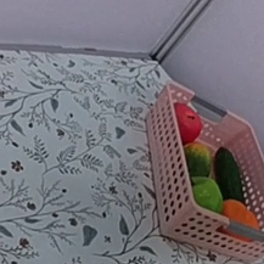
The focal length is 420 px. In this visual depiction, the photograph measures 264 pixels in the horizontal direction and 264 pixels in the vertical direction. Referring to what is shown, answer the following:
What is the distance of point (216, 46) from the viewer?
93.5 cm

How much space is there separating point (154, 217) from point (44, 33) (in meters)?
0.391

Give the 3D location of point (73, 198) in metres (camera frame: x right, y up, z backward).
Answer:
(-0.075, -0.085, -0.525)

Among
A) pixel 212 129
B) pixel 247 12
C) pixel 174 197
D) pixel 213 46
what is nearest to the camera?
pixel 174 197

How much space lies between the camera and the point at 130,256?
512mm

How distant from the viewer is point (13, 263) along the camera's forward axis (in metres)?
0.413

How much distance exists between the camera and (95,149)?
621 millimetres

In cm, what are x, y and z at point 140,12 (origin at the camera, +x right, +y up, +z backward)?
(1.6, 25.4, -86.2)

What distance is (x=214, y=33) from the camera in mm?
933

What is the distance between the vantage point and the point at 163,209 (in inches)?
22.85

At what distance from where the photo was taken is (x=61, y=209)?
502 mm

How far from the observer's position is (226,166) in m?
0.736

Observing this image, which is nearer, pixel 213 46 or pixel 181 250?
pixel 181 250

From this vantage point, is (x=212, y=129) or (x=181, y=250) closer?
(x=181, y=250)

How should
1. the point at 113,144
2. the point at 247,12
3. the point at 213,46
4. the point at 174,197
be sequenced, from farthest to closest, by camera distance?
the point at 213,46, the point at 247,12, the point at 113,144, the point at 174,197

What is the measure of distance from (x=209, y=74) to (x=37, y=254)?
2.120 ft

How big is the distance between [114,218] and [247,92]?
1.608 ft

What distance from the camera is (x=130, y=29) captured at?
2.934ft

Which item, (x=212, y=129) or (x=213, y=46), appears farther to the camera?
(x=213, y=46)

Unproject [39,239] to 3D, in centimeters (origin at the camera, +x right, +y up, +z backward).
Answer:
(-10.6, -12.0, -45.4)

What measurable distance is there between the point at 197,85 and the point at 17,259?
0.668 m

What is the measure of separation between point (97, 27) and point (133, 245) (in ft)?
1.543

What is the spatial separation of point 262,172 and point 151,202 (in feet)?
0.770
